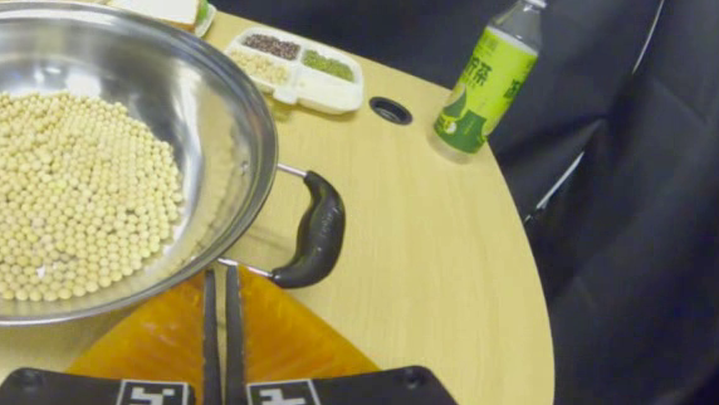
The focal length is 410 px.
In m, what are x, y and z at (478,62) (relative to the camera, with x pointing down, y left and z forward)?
(-0.140, -0.123, 0.359)

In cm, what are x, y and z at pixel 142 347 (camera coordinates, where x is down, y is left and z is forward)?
(4.8, 5.3, 9.2)

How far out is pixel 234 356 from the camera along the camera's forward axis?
0.096 meters

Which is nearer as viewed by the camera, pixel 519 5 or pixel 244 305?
pixel 244 305

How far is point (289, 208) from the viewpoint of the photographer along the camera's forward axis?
0.270 meters

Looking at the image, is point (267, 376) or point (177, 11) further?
point (177, 11)

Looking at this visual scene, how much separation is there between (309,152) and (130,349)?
0.840ft

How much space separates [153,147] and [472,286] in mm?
249

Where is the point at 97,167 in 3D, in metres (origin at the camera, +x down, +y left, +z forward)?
(-0.017, 0.142, 0.187)

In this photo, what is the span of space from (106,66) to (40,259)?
0.158 metres

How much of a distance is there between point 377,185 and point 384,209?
3.0 cm

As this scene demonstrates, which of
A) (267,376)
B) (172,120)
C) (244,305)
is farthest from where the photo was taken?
(172,120)

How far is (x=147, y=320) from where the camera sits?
0.106 m

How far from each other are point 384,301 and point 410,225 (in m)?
0.084

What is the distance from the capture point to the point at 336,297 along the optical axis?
0.238 metres

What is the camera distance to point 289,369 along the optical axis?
9.7cm

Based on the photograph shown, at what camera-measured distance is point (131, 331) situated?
0.321 ft

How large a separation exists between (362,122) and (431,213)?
13.1cm

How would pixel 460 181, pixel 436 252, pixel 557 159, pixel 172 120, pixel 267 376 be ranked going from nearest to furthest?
pixel 267 376 → pixel 172 120 → pixel 436 252 → pixel 460 181 → pixel 557 159

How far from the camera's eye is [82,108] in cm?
20.3

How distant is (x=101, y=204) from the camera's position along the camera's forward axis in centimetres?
17.7

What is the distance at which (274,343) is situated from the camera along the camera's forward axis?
0.351ft
